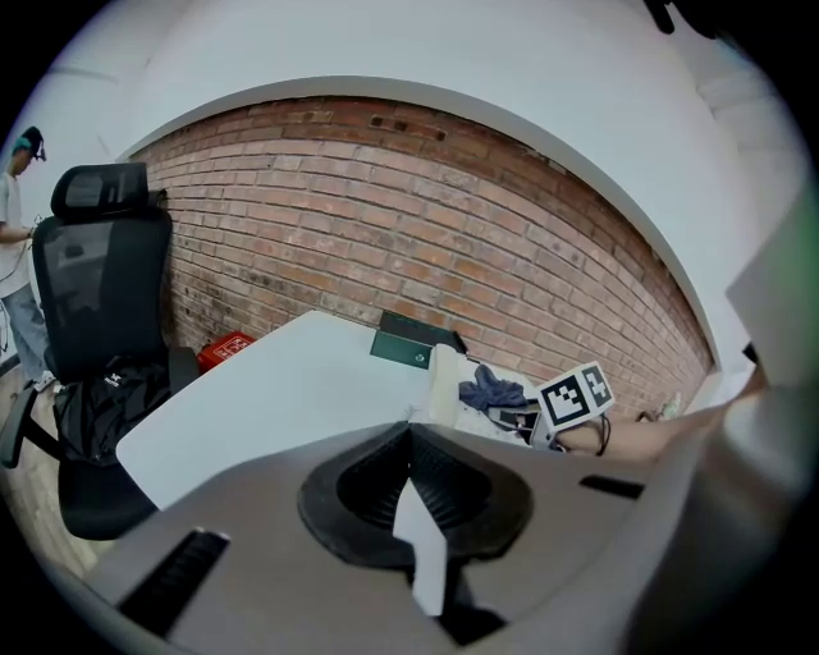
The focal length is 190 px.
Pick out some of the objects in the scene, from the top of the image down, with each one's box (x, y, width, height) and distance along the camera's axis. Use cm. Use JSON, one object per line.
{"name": "dark green box", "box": [370, 311, 97, 57], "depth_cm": 46.6}
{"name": "white marker cube", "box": [536, 362, 78, 74], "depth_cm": 17.6}
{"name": "blue-grey cloth", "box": [459, 365, 70, 47], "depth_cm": 33.3}

